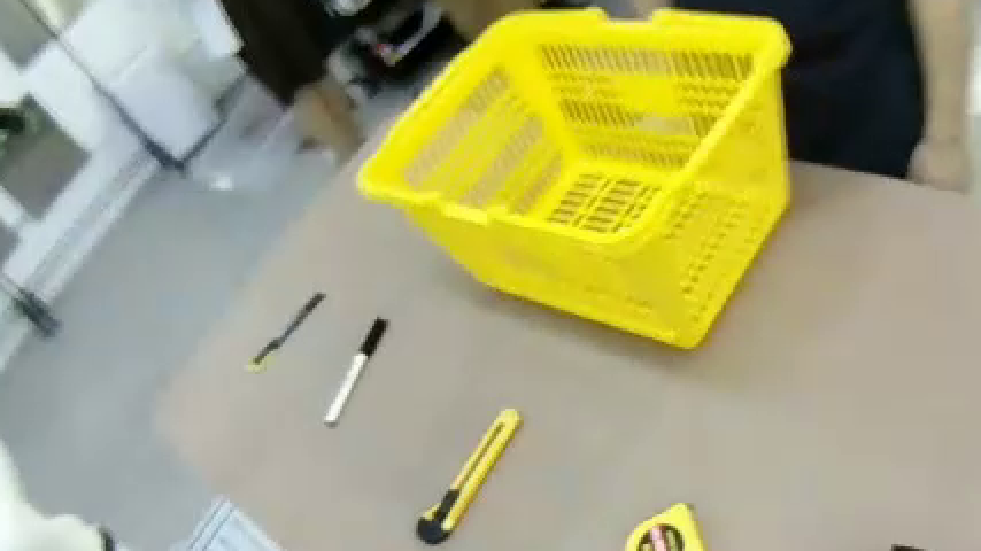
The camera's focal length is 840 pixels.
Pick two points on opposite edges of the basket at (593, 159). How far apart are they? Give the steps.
Physical size ≈ 27.7 cm
Opposite edges: (538, 302), (626, 22)
Size in the image = √((626 − 538)² + (302 − 22)²) = 294 px
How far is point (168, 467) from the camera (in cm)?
240.3
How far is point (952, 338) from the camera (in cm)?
63.0
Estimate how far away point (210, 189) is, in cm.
339.8
